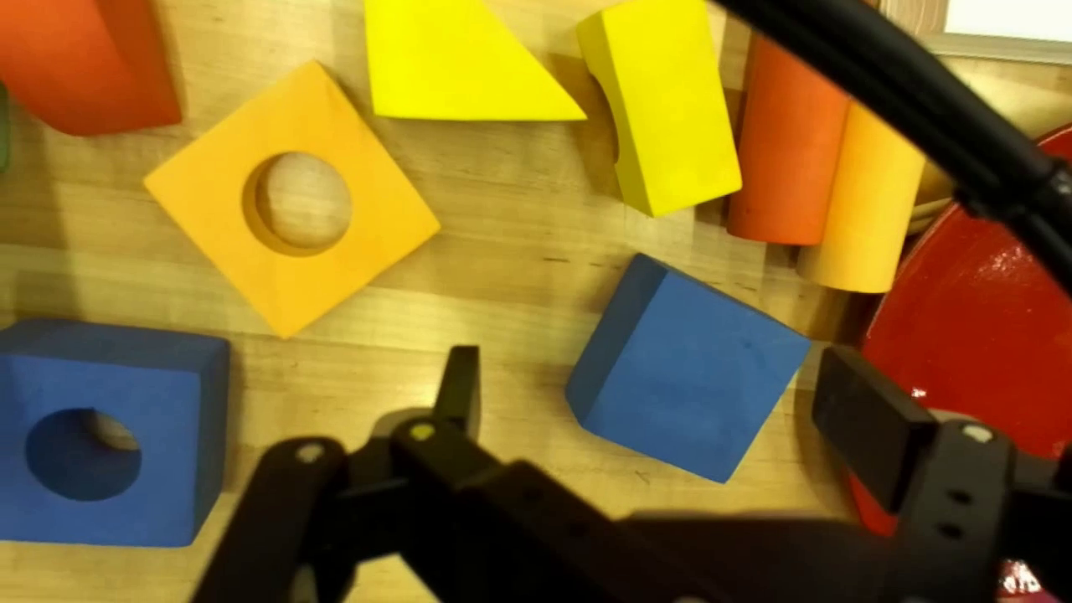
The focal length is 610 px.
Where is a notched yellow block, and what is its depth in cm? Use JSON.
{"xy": [646, 38], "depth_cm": 21.6}
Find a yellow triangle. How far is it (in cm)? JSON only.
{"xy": [452, 68], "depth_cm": 20.9}
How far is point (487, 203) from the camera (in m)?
0.262
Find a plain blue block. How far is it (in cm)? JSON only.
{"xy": [690, 361], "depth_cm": 25.5}
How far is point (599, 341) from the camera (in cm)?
27.5
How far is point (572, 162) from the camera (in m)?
0.263
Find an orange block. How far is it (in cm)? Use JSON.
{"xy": [296, 281], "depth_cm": 23.1}
